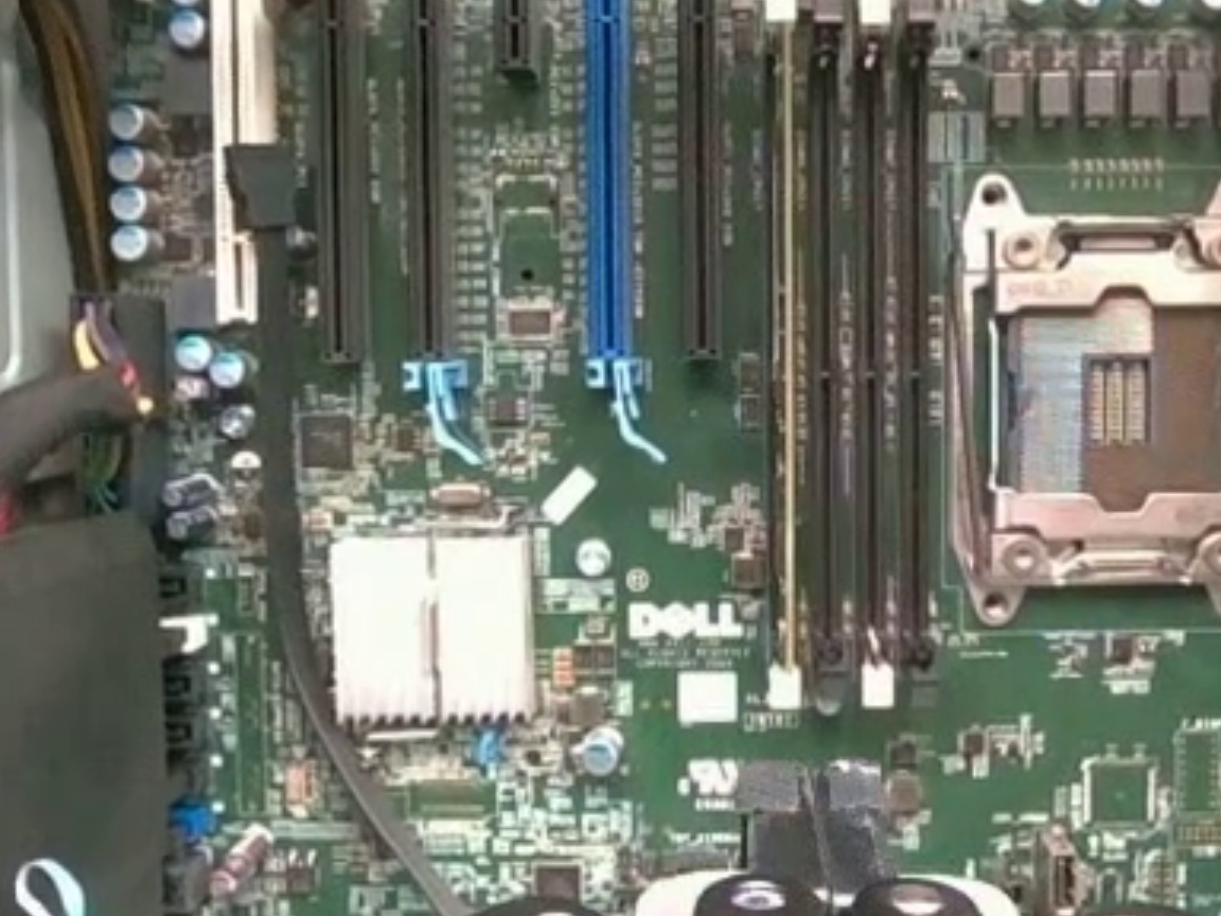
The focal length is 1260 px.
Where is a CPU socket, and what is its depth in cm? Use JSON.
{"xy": [1120, 341], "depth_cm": 28.6}
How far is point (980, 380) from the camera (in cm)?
28.8
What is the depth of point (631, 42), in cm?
28.7
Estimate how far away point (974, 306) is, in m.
0.287
